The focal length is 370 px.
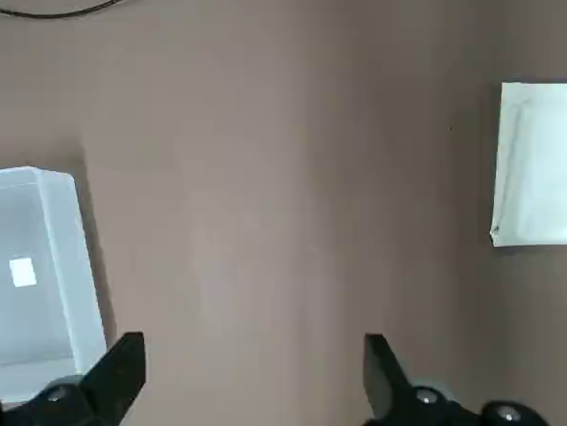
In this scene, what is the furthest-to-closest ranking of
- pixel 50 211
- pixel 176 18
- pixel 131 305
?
pixel 131 305 > pixel 176 18 > pixel 50 211

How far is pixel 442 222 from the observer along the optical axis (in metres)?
0.595

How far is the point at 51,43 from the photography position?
55.9 centimetres

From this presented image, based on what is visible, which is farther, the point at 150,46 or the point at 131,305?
the point at 131,305

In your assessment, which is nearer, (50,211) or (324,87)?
(50,211)

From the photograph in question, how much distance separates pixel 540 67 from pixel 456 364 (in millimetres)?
488

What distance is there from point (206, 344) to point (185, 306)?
0.238ft

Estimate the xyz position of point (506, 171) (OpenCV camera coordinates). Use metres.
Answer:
(0.350, -0.065, 0.588)

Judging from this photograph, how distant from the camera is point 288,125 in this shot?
1.893 feet

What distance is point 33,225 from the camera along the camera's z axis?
579 millimetres

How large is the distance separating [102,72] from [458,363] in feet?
2.414

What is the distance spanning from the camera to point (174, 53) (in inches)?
22.20

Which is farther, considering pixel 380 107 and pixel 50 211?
pixel 380 107

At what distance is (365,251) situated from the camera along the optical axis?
597 mm

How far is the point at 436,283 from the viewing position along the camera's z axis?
1.981 ft

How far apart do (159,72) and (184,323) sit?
1.305ft

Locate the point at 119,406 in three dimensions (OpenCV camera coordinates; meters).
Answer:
(-0.053, 0.063, 0.118)

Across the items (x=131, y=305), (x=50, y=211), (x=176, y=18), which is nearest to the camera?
(x=50, y=211)

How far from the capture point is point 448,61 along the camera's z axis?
1.878ft

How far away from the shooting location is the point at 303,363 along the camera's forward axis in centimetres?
61.2

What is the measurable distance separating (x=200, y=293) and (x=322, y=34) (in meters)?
0.446

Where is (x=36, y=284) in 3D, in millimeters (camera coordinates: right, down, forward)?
(-400, 115, 587)

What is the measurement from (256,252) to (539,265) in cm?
45.8
